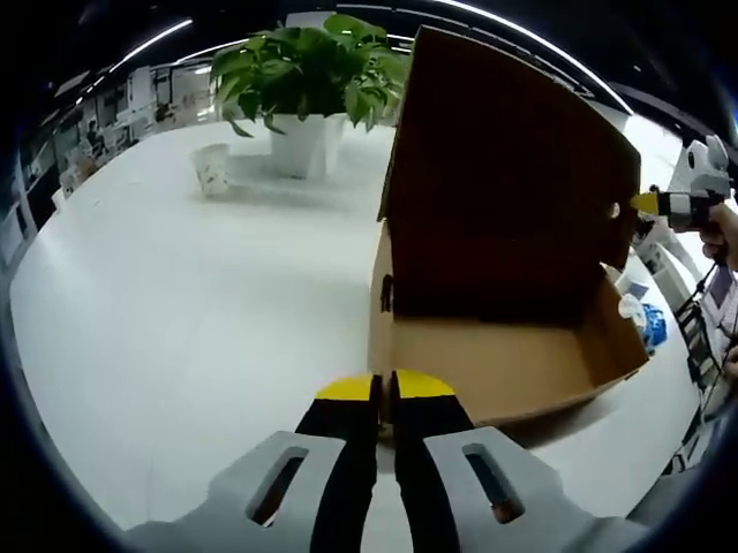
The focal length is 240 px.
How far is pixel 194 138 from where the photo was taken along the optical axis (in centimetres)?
63.6

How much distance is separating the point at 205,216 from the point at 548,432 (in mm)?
531

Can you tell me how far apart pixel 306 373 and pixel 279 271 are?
0.123 metres

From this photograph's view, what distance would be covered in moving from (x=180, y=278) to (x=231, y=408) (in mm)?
175

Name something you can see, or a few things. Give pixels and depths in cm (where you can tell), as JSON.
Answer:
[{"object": "shoe box", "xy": [507, 288]}, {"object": "white tabletop", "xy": [173, 311], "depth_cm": 19.3}, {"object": "small white cup", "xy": [213, 168], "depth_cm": 31.8}, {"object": "potted plant", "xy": [309, 81], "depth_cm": 27.2}]

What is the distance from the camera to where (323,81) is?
0.278 m

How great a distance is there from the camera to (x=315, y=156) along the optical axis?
1.301 ft

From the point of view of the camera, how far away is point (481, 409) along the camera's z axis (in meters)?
0.172

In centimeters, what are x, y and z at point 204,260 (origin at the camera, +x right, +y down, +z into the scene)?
(-21.9, -0.8, 25.0)

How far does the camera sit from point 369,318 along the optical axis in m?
0.235

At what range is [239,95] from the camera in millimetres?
277

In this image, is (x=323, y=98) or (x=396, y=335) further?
(x=323, y=98)

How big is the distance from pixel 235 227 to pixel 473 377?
13.54 inches

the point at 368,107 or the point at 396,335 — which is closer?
the point at 396,335

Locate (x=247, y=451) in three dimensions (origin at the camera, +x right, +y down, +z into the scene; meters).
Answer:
(-0.101, 0.141, 0.126)

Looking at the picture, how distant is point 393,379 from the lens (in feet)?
0.336

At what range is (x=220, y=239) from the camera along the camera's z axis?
281 millimetres

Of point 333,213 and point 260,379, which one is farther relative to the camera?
point 333,213
